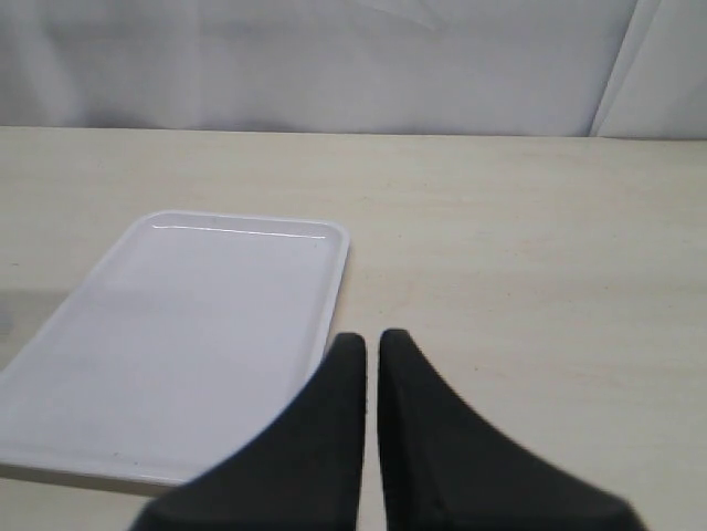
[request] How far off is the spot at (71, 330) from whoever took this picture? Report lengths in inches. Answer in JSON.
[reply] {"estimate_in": 15.9}
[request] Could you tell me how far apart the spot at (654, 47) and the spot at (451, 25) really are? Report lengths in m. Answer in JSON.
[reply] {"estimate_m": 0.224}
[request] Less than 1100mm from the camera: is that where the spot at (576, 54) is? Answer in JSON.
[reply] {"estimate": true}
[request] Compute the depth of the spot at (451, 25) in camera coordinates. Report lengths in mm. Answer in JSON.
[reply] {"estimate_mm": 619}
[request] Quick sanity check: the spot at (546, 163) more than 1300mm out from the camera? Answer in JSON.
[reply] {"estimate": false}
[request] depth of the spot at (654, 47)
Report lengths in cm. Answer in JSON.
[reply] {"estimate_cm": 60.8}
